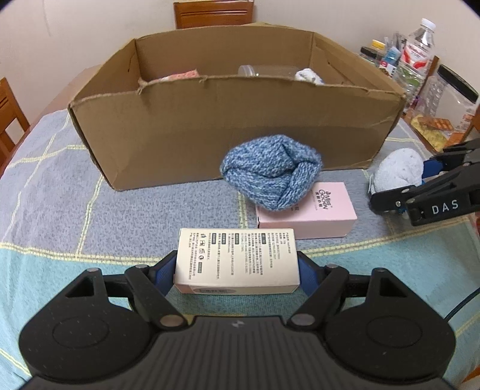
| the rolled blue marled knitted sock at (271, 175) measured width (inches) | 2.0 |
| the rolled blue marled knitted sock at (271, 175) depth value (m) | 0.126 |
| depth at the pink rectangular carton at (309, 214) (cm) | 15.8 |
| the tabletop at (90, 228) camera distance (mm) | 177 |
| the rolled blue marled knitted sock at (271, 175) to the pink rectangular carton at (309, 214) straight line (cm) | 5.2 |
